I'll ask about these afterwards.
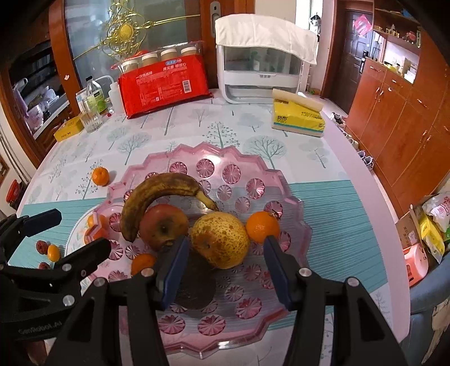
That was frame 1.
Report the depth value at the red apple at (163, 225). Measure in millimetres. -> The depth is 190 millimeters.
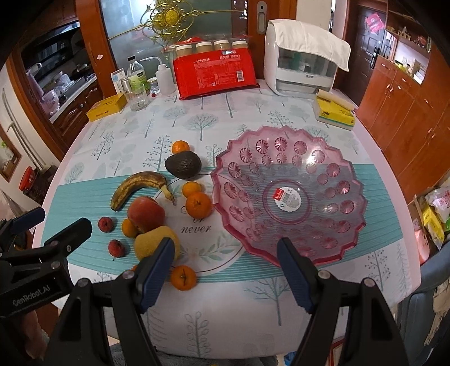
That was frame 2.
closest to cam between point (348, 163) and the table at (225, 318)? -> The table at (225, 318) sits closer.
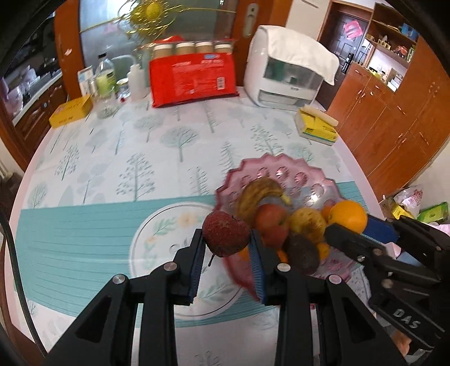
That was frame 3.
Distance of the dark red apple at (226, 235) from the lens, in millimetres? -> 102 millimeters or so.
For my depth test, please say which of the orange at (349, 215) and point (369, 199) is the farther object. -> Point (369, 199) lies farther out.
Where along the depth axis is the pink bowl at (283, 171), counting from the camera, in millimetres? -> It's roughly 327 millimeters from the lens.
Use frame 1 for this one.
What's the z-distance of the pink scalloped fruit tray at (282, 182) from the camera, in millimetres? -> Somewhere near 210 millimeters.
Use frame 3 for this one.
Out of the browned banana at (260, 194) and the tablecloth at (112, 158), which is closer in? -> Going with the browned banana.
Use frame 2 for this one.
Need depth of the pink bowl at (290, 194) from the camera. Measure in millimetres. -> That's 314 millimeters.
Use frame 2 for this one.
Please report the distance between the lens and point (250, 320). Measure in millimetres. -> 208 millimeters.
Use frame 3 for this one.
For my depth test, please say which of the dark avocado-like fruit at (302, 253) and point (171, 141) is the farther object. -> Point (171, 141) sits farther back.
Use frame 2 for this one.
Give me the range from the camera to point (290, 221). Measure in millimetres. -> Estimated at 287 millimeters.
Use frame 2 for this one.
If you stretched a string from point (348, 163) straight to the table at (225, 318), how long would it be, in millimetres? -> Straight line: 350 millimeters.
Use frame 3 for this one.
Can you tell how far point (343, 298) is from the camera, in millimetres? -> Its depth is about 50 millimeters.
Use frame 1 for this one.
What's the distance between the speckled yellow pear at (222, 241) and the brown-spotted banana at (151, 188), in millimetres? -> Close to 120 millimeters.
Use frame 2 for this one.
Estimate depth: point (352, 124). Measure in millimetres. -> Roughly 410 millimeters.
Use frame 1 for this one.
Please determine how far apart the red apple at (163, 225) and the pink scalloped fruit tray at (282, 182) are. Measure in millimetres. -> Best guess: 156 millimeters.
